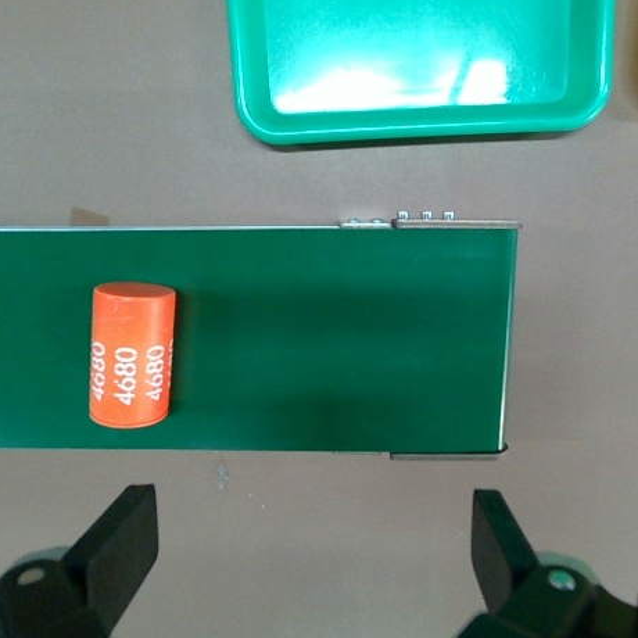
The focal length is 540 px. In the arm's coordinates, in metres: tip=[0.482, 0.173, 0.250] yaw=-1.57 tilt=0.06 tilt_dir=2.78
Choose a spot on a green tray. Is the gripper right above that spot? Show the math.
Green tray: pixel (328, 339)
Spot straight below the gripper: (340, 350)
Gap right in the picture ≈ -0.008 m
Gap up in the picture ≈ 0.007 m
Picture right, in the arm's axes = (cos(yaw), sin(yaw)) = (cos(-1.57), sin(-1.57)) = (0.001, -1.000)
Picture up, in the arm's axes = (-sin(yaw), cos(yaw)) = (1.000, 0.001)
Move = gap right × picture right + gap up × picture up = -0.008 × (0.001, -1.000) + 0.007 × (1.000, 0.001) = (0.007, 0.008) m
New position = tip + move = (0.482, 0.173) + (0.007, 0.008) = (0.489, 0.181) m
Length of the move = √(0.007² + 0.008²) = 0.011 m
Lined up (within 0.02 m)? 0.011 < 0.02, so yes
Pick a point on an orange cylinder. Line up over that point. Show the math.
Orange cylinder: pixel (133, 312)
Spot straight below the gripper: (340, 350)
Gap right in the picture ≈ -0.119 m
Gap up in the picture ≈ 0.031 m
Picture right, in the arm's axes = (cos(yaw), sin(yaw)) = (cos(-1.57), sin(-1.57)) = (0.001, -1.000)
Picture up, in the arm's axes = (-sin(yaw), cos(yaw)) = (1.000, 0.001)
Move = gap right × picture right + gap up × picture up = -0.119 × (0.001, -1.000) + 0.031 × (1.000, 0.001) = (0.031, 0.119) m
New position = tip + move = (0.482, 0.173) + (0.031, 0.119) = (0.513, 0.292) m
Length of the move = √(0.031² + 0.119²) = 0.123 m
Lined up already (within 0.02 m)? 0.123 ≥ 0.02, so no
